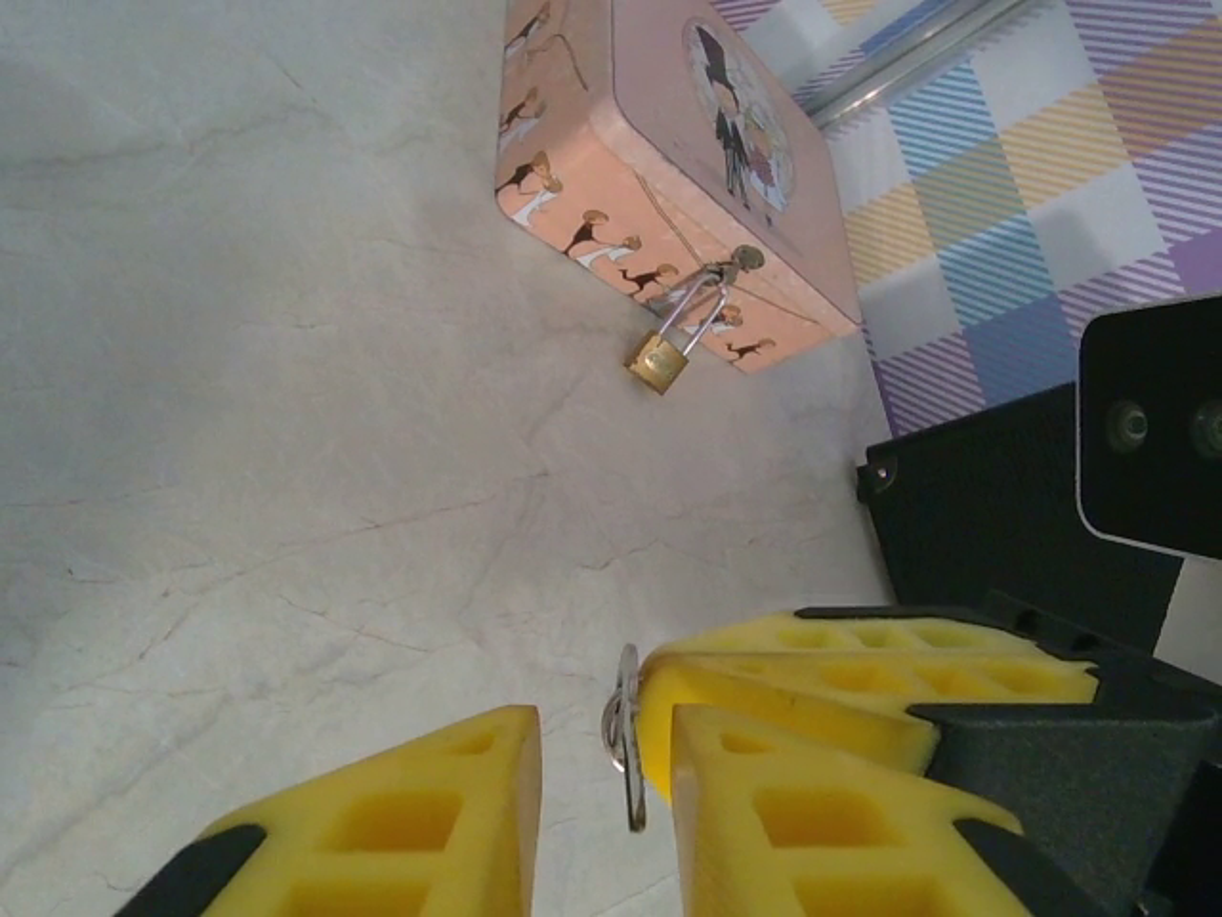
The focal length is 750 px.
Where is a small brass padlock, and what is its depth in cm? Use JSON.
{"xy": [655, 362], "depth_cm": 42.1}
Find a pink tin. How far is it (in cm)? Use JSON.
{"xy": [655, 153], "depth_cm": 35.1}
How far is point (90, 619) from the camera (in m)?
0.204
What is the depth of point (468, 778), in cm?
7.1
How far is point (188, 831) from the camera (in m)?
0.206
